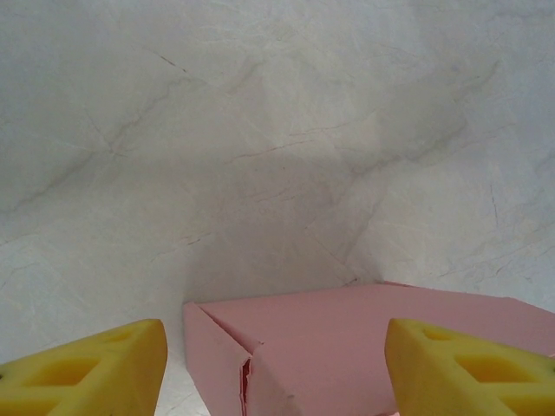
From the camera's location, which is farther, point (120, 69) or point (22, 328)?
point (120, 69)

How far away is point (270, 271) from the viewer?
0.231 m

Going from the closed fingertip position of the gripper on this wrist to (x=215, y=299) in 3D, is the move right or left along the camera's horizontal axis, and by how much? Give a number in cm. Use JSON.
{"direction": "left", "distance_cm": 3.7}

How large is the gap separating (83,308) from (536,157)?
0.457 m

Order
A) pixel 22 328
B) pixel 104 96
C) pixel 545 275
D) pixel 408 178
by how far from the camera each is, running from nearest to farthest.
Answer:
1. pixel 22 328
2. pixel 104 96
3. pixel 408 178
4. pixel 545 275

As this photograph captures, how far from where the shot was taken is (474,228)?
323mm

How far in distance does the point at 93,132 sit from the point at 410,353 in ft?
0.633

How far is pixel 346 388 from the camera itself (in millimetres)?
99

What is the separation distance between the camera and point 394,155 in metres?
0.288

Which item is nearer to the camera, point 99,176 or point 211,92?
point 99,176

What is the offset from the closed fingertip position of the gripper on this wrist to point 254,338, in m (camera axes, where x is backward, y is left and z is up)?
(-0.038, 0.008, -0.015)

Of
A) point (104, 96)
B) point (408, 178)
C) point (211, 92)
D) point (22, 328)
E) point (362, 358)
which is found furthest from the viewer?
point (408, 178)

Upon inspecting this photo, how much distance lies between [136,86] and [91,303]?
129mm

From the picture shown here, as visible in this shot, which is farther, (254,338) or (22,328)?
(22,328)

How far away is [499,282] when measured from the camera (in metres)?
0.331

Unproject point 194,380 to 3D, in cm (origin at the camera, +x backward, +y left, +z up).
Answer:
(-18.2, 4.2, -9.2)

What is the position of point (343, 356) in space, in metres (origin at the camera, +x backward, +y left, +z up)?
(-0.119, -0.025, -0.052)

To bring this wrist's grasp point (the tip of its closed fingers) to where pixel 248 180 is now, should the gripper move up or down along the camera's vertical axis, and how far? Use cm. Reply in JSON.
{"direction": "up", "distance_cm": 5.4}

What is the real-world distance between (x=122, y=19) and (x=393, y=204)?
0.771 ft

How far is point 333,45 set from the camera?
27.2 cm

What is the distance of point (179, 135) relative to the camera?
0.701 ft

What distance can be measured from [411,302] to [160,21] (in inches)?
9.11

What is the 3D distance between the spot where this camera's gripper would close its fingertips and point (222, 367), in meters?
0.057

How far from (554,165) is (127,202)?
1.504ft

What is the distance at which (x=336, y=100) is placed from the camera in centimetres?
26.8

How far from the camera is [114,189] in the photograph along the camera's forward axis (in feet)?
0.640

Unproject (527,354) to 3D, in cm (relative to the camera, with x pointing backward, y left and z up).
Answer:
(-6.9, -5.2, -3.0)
